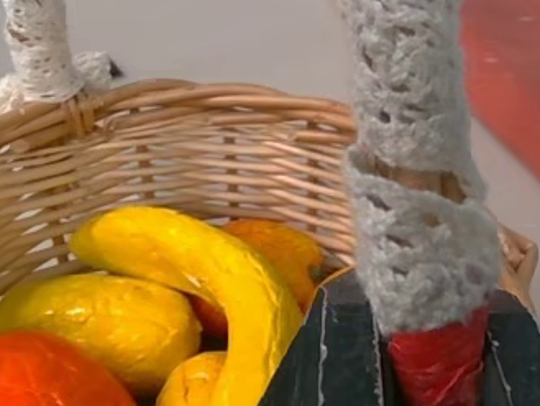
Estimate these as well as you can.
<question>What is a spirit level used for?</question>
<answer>A spirit level is used to check whether a surface is horizontal or vertical.</answer>
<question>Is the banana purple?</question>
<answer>No, it's yellow.</answer>
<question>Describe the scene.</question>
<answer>A woven basket holds several shiny yellow and orange pieces that look like artificial fruit. Its handle is wrapped in pale lacy material, and dark gripper parts show at the lower right. Behind it is a plain grey surface with a red area in the upper right corner.</answer>
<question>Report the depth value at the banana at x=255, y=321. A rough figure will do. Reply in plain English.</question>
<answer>It's roughly 19 cm from the lens.</answer>
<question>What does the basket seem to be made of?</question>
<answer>Woven wicker.</answer>
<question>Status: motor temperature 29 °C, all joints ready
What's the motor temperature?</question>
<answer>The motor temperature is 29 °C.</answer>
